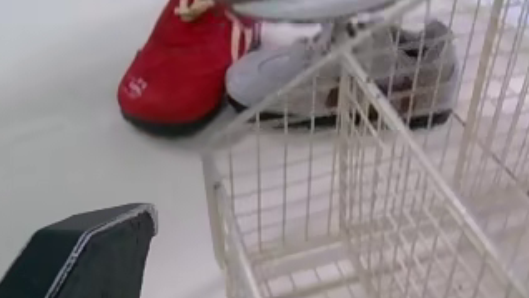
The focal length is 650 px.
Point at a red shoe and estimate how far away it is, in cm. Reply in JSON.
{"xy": [170, 94], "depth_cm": 43.5}
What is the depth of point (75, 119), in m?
0.47
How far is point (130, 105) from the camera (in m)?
0.43
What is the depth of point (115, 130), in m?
0.46
